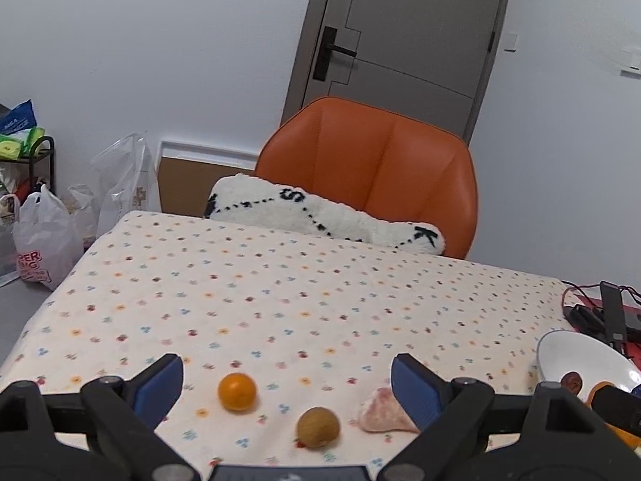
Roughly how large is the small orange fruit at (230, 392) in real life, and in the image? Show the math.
Physical size: about 2.5 cm
Edges: (217, 392), (256, 392)
Size in pixels = 256 - 217 = 39 px
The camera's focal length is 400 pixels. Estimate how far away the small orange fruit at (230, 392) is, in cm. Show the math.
Distance = focal length * physical size / size in pixels = 400 * 2.5 / 39 = 25.6 cm
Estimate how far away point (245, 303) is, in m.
0.36
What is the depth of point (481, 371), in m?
0.34
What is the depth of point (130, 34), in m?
1.34
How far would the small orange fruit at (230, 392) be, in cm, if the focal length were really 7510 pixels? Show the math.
Distance = focal length * physical size / size in pixels = 7510 * 2.5 / 39 = 481.4 cm
